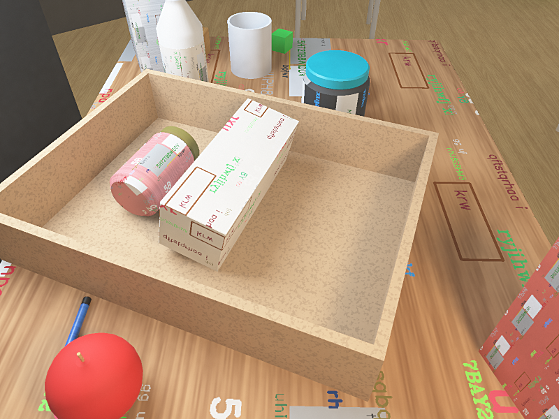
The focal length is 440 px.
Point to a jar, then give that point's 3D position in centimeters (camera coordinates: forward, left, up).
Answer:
(154,170), at (48.3, 13.8, 4.3)

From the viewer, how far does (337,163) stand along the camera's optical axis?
0.583 meters

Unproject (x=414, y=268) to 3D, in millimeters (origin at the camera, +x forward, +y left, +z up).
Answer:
(465, -144, -63)

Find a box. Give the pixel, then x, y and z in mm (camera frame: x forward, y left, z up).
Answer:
(226, 184), at (444, 54, 25)

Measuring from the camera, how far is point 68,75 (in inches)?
82.46

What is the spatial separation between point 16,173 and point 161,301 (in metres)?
0.215

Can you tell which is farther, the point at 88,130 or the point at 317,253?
the point at 88,130

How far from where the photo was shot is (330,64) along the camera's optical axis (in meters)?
0.564

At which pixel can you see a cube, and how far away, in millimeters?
(281,40), 795 millimeters

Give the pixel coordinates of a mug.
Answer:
(250, 45)

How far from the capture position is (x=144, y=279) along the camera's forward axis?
371 millimetres

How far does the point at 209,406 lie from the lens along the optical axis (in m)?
0.363

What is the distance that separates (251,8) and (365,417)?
2.736 metres

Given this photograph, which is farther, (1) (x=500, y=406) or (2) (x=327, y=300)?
(2) (x=327, y=300)

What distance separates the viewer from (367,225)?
50.5 cm

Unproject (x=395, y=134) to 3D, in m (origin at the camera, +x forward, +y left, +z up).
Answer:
(0.522, -0.139, 0.089)

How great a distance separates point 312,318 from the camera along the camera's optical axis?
0.418m

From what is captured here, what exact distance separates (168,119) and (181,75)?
0.220 feet

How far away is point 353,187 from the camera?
55.0 centimetres

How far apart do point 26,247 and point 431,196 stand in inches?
17.76

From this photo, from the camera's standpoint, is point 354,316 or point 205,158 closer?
point 354,316
